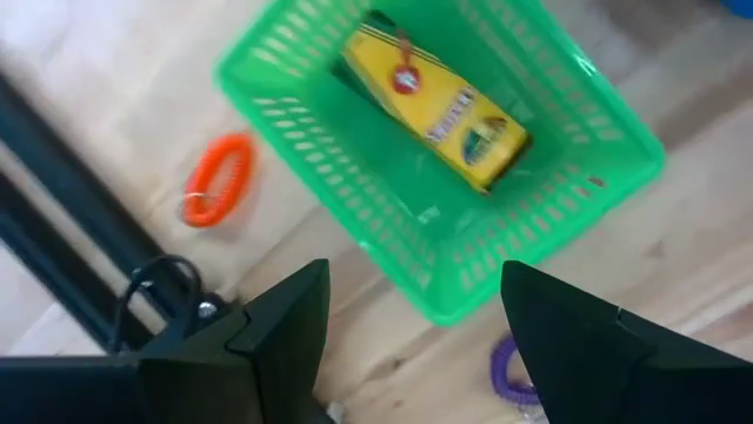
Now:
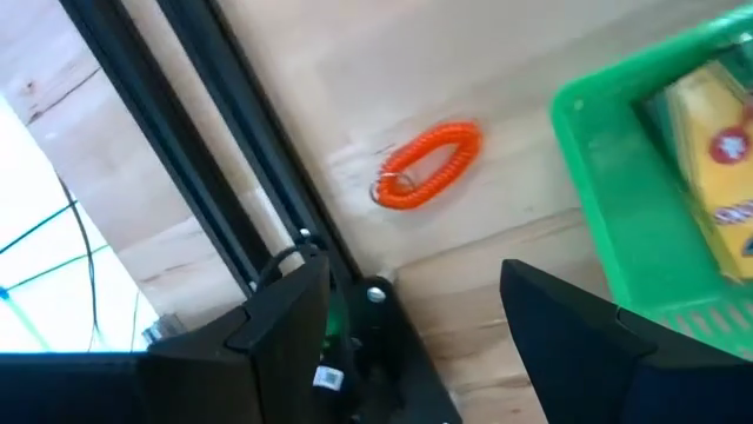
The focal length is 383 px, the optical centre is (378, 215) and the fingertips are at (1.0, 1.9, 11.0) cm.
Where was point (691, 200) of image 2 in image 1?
[411, 133]
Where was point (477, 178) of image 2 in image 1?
[264, 179]
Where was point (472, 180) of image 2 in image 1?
[261, 182]
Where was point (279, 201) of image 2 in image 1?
[114, 255]
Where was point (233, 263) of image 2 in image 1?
[90, 325]
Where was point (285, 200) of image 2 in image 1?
[118, 253]
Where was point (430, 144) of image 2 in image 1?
[216, 158]
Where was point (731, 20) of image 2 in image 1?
out of view
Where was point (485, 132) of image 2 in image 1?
[253, 137]
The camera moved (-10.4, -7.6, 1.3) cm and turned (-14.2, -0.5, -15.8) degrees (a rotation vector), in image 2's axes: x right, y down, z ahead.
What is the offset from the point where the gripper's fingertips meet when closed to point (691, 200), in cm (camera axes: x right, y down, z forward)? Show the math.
In image 1: (411, 133)
Lens distortion: small
With the camera's turn undone = (411, 133) rotated by (14.2, 0.5, 15.8) degrees = (454, 41)
Shift in x = 454 - 691 = -237 px
Pixels from centre = 454 - 378 = 76 px
Depth = (focal length * move right - pixels from centre * move ahead) / shift = (383 * (-10.4) - 76 * 1.3) / (-237) = (-3983.2 - 98.8) / (-237) = -4082 / (-237) = 17.2 cm
Right of the camera = (x - centre x) * depth / focal length = (691 - 378) * 17.2 / 383 = 14.1 cm
Down from the camera = (y - centre y) * depth / focal length = (200 - 215) * 17.2 / 383 = -0.7 cm
Offset = (right, down, depth) - fingertips = (14.1, -0.7, 17.2) - (1.0, 1.9, 11.0) = (13.1, -2.6, 6.2) cm
Is that point where the fingertips would close? no
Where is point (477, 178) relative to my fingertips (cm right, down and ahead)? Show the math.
In image 1: (264, 179)
Lens distortion: small
With the camera's turn undone = (264, 179) rotated by (14.2, 0.5, 15.8) degrees = (289, 48)
Shift in x = 289 - 477 = -188 px
Pixels from centre = 289 - 378 = -89 px
Depth = (focal length * move right - pixels from centre * move ahead) / shift = (383 * (-10.4) - (-89) * 1.3) / (-188) = (-3983.2 - (-115.7)) / (-188) = -3867.5 / (-188) = 20.6 cm
Right of the camera = (x - centre x) * depth / focal length = (477 - 378) * 20.6 / 383 = 5.3 cm
Down from the camera = (y - centre y) * depth / focal length = (178 - 215) * 20.6 / 383 = -2.0 cm
Offset = (right, down, depth) - fingertips = (5.3, -2.0, 20.6) - (1.0, 1.9, 11.0) = (4.3, -3.9, 9.6) cm
Is that point where the fingertips would close? no
